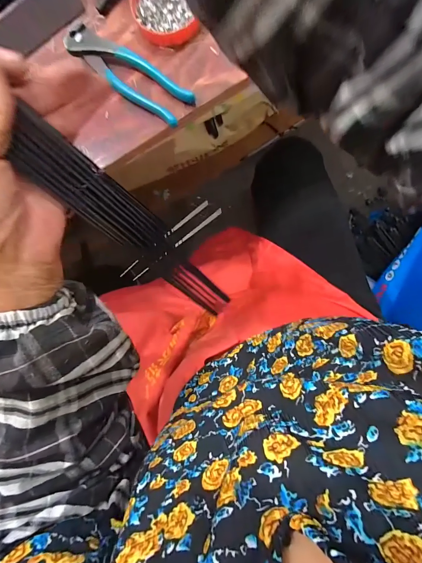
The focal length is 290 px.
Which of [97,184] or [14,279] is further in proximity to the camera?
[97,184]

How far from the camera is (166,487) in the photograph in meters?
0.189

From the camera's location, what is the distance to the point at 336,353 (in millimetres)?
206

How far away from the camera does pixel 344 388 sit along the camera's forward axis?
6.49 inches

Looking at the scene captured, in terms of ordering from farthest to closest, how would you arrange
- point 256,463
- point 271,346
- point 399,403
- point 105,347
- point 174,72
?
point 174,72 > point 271,346 > point 105,347 > point 256,463 > point 399,403

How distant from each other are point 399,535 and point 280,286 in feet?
1.152

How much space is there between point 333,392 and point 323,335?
0.053 metres

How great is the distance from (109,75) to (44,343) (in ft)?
0.994

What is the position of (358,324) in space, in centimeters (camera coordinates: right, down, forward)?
(10.2, 2.9, 20.1)

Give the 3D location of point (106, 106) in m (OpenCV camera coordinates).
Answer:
(-0.117, -0.197, 0.326)

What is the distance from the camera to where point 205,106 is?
1.041 feet

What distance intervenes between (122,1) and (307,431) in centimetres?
46.3

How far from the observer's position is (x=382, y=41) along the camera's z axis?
13.1 cm

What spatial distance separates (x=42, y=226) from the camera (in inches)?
7.37

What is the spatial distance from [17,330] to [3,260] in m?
0.045

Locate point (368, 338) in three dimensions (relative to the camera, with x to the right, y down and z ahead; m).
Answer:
(0.099, 0.035, 0.181)

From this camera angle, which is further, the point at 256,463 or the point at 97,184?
the point at 97,184

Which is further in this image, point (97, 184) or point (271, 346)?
point (271, 346)

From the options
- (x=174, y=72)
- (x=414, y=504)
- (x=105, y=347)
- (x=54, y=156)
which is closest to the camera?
(x=414, y=504)

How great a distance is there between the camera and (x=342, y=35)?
0.142 meters

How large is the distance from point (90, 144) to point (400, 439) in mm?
374

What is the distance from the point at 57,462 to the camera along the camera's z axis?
0.209 m

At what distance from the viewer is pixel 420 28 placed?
0.416ft
